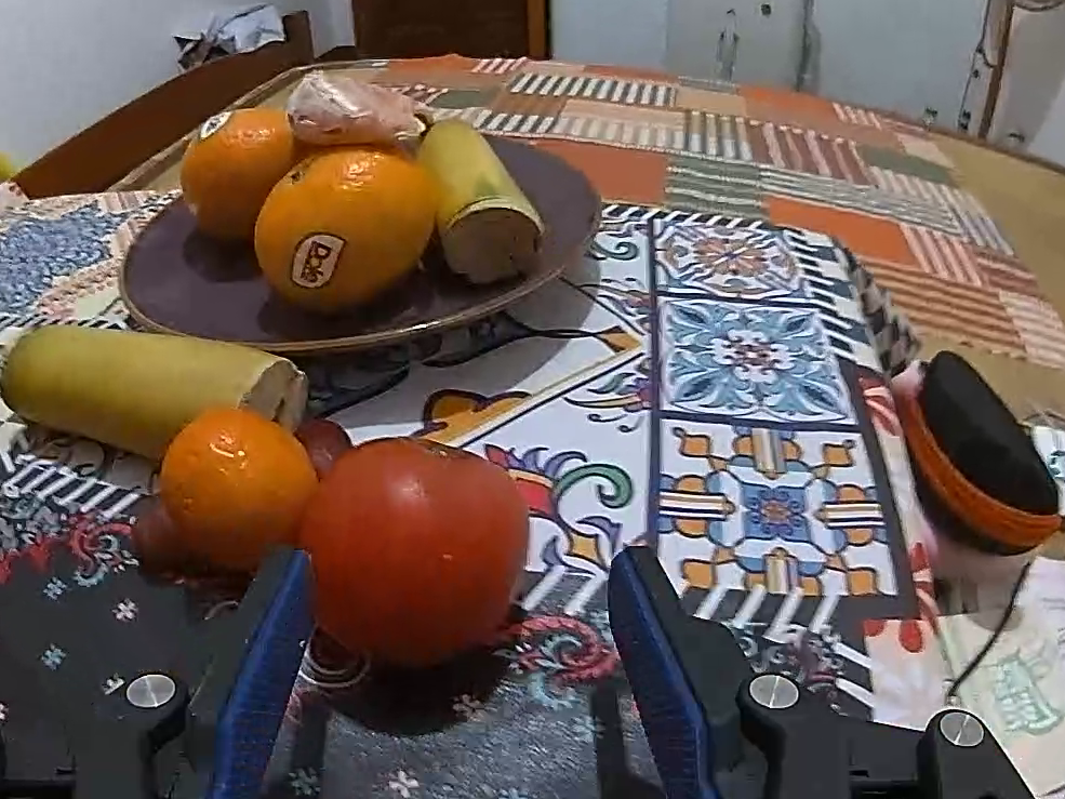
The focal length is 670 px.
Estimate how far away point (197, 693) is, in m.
0.074
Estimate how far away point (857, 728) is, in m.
0.067
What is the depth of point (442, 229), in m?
0.213
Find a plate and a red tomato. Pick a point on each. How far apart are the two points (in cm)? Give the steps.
Plate: at (190, 285), depth: about 24.9 cm
Red tomato: at (412, 534), depth: about 11.8 cm
Difference in the image plane: about 12.0 cm
Depth difference = 24.9 - 11.8 = 13.1 cm
Straight-line distance = sqrt(difference in the image plane^2 + depth difference^2) = sqrt(12.0^2 + 13.1^2) = 17.8 cm
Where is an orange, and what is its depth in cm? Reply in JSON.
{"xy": [238, 481], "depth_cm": 13.1}
